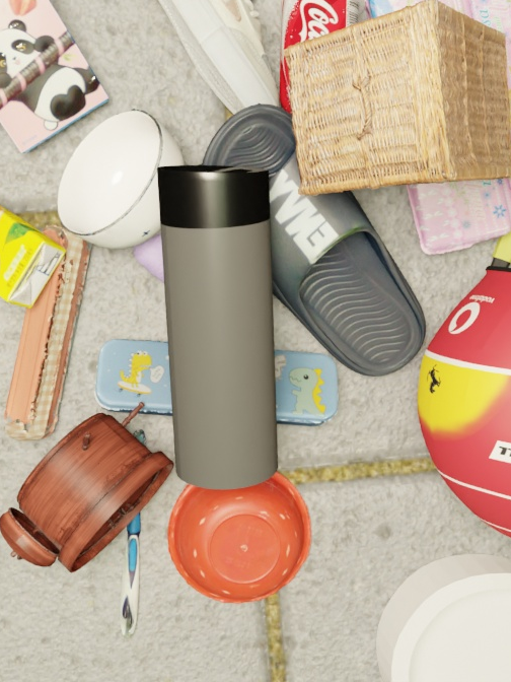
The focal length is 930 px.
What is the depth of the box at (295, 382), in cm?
79.6
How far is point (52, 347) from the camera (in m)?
0.767
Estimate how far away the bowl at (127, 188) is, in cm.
75.7
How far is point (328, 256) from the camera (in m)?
0.715
